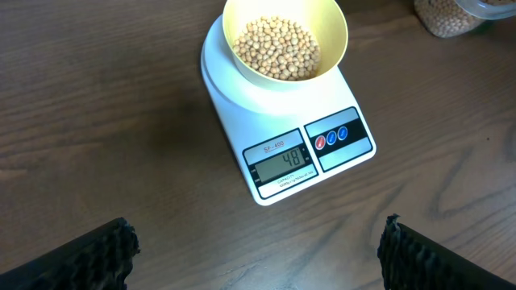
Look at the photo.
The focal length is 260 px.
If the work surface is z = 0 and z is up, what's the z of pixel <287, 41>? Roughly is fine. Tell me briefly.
Its height is 50 mm.

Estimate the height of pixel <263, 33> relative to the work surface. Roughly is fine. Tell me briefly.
It's 50 mm up.

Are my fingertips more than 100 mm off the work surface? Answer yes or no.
Yes.

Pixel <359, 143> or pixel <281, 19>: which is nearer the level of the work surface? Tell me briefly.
It's pixel <359, 143>.

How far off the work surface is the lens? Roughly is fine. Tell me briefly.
The camera is at 282 mm.

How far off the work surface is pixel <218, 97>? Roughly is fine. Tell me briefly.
Its height is 22 mm.

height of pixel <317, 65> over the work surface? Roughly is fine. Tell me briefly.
It's 47 mm up.

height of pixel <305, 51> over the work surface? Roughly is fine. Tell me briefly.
Its height is 46 mm.

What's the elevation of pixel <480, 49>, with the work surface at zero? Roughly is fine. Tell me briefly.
It's 0 mm up.

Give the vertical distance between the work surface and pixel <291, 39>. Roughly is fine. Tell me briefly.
Its height is 49 mm.

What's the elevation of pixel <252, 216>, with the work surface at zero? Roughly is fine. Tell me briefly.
It's 0 mm up.

